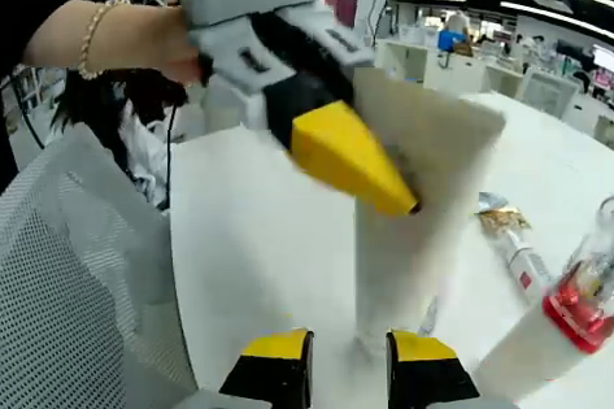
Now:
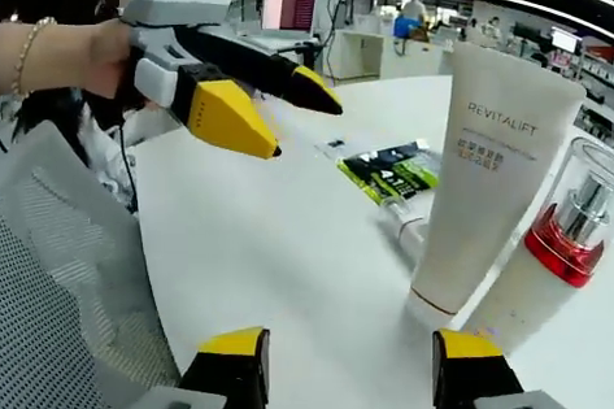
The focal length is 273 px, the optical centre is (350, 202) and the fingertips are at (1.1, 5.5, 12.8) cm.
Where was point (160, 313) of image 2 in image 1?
[182, 319]
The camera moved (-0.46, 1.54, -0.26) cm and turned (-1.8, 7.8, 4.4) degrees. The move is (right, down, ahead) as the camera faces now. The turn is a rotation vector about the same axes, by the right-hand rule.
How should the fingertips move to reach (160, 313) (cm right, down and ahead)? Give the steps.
In image 1: (182, 319)
Lens distortion: too large to triangulate
Depth ≈ 17.8 cm
Right of the camera ≈ -16.4 cm
Down from the camera ≈ 9.5 cm
From the fingertips = (right, down, depth) − fingertips = (-16.4, 9.5, 17.8) − (1.1, 5.5, 12.8) = (-17.5, 4.0, 5.0) cm
Between the fingers? no
